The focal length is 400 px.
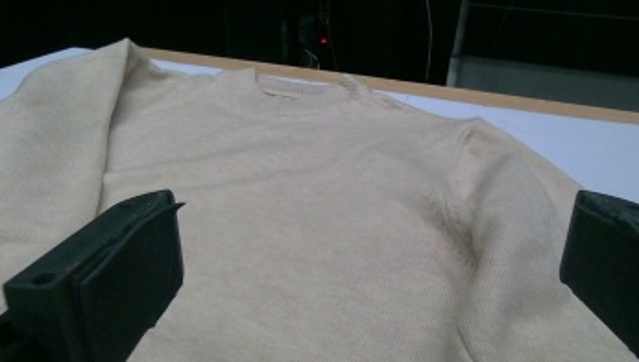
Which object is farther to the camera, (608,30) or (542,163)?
(608,30)

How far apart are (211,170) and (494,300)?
0.705ft

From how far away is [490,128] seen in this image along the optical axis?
323 millimetres

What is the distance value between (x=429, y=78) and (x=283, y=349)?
65.89 inches

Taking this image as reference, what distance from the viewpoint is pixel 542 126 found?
363 mm

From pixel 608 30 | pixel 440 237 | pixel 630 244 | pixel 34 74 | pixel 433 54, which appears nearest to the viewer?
pixel 630 244

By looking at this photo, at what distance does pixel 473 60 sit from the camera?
158.5cm

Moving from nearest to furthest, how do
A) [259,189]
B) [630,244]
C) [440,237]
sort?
[630,244]
[440,237]
[259,189]

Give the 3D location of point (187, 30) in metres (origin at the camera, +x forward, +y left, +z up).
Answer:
(1.528, 0.488, 0.558)

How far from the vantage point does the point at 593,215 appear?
3.15 inches

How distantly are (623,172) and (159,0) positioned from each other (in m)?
1.57

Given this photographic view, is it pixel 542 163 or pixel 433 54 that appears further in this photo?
pixel 433 54

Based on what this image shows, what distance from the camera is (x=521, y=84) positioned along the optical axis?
154.9 centimetres

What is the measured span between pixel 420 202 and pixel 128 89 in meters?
0.32

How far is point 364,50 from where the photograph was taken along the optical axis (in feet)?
6.09

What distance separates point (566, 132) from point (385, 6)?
4.744 feet

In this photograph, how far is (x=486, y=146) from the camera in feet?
1.01

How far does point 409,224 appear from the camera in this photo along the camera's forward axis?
239 millimetres

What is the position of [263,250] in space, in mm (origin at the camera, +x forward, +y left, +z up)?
(227, 31, -39)

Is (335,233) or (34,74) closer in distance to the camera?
(335,233)

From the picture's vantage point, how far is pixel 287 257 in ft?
0.73

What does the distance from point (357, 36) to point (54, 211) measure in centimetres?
179.8

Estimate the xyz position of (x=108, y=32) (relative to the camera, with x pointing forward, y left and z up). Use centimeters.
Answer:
(141.2, 72.0, 50.7)
